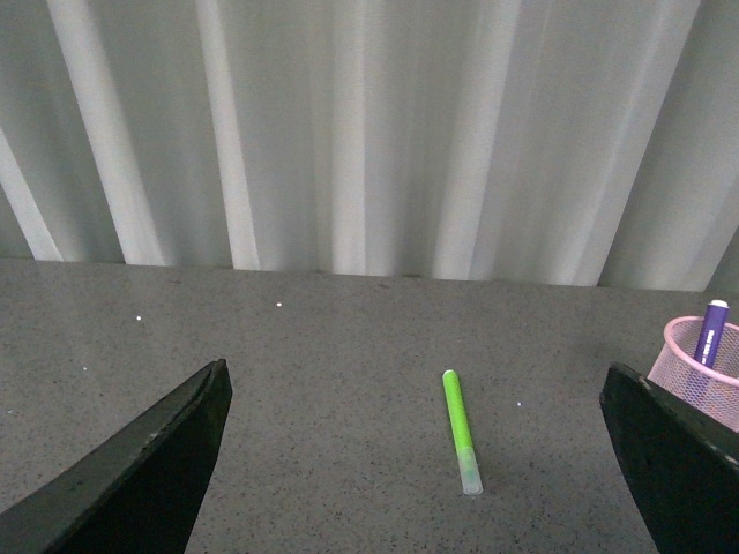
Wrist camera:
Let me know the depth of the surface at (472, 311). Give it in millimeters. Roughly 597 mm.
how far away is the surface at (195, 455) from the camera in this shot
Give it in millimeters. That's 84 mm.
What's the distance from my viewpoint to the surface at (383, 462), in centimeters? It's about 38.9 cm away.
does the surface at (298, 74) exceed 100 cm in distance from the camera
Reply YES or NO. NO
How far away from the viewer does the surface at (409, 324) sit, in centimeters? Roughly 56.5 cm from the viewpoint.
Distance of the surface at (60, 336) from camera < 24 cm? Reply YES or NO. NO
